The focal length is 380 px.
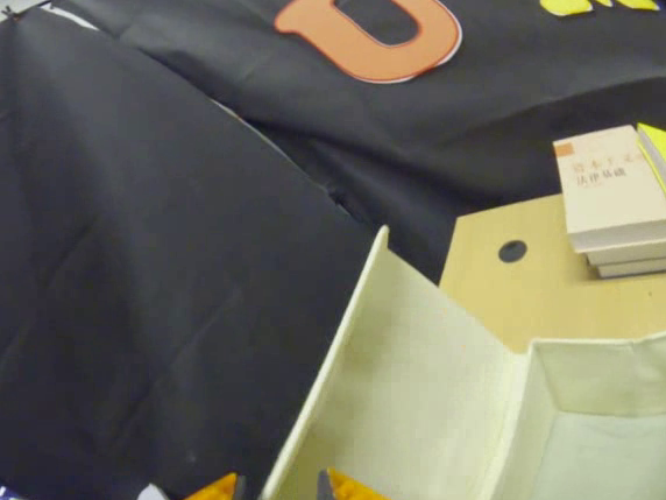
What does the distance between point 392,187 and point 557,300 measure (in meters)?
0.550

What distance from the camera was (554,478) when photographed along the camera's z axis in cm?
29.5

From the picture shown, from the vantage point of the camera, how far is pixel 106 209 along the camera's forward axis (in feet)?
2.310

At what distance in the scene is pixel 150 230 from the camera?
0.755m

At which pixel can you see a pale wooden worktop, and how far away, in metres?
(540, 293), 0.556 metres

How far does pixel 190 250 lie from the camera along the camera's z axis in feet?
2.619

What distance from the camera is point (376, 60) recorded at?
0.703m

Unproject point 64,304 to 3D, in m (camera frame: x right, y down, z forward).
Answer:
(-0.542, 0.101, 0.632)

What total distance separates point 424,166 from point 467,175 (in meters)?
0.103

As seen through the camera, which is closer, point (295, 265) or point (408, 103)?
point (408, 103)

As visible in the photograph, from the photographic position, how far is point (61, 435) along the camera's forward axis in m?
0.571

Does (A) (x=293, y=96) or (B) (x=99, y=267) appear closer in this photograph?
(B) (x=99, y=267)

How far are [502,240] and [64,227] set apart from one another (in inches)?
34.92

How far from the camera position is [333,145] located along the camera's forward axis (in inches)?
36.86

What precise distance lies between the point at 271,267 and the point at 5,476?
877mm

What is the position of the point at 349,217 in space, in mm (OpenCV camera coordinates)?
(46, -101, 1020)

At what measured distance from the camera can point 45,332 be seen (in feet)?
1.967

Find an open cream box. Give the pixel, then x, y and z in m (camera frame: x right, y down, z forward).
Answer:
(564, 446), at (0.278, 0.228, 0.320)

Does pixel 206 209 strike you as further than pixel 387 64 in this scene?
Yes
